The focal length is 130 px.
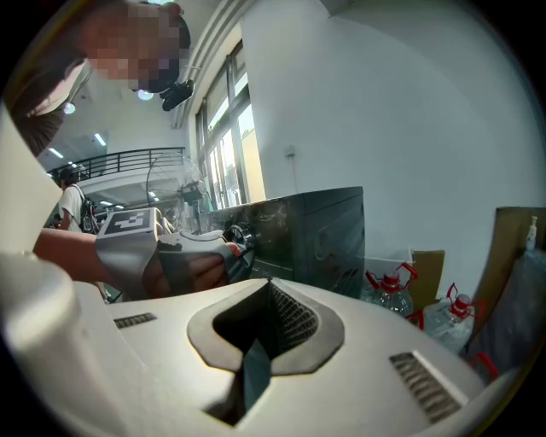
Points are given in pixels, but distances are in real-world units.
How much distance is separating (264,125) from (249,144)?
0.86m

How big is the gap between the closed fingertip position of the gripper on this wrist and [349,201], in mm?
317

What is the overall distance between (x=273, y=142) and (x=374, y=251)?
117.9cm

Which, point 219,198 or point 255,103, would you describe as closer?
point 255,103

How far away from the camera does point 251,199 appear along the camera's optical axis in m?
2.11

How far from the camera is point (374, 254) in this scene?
69.6 centimetres

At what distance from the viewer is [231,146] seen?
2203 mm

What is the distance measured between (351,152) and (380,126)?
9.13 inches

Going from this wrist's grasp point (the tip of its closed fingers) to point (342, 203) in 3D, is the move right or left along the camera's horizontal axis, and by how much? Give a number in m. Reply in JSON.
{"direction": "right", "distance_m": 0.167}

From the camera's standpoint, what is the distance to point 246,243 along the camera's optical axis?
20.5 cm

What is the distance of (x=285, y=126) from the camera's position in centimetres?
95.6

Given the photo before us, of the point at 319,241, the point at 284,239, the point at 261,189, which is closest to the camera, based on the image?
the point at 284,239

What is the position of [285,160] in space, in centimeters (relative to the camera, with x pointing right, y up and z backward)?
(9.3, 48.8, -104.5)

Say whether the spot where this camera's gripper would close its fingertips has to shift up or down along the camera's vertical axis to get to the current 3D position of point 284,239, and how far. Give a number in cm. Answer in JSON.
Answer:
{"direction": "up", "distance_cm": 2.3}

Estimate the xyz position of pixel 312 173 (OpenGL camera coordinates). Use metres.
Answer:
(0.281, 0.319, -0.900)

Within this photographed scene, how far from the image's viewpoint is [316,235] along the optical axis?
0.20 m

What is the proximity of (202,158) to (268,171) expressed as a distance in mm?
3577

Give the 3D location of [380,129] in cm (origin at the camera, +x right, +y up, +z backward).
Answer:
(59.5, 49.2, -51.3)

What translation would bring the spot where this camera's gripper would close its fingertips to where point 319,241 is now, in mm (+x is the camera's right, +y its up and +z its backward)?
(81, 14, -97)

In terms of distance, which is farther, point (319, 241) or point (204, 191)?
point (204, 191)

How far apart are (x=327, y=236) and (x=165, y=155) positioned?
244.18 inches

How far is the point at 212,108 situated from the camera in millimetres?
2773

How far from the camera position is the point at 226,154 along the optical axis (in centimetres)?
245.5

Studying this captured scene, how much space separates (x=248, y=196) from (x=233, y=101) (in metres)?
1.80

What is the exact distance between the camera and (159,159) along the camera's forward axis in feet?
12.25

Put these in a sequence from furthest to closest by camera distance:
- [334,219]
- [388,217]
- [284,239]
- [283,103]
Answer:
1. [283,103]
2. [388,217]
3. [334,219]
4. [284,239]

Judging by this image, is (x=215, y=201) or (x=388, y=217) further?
(x=215, y=201)
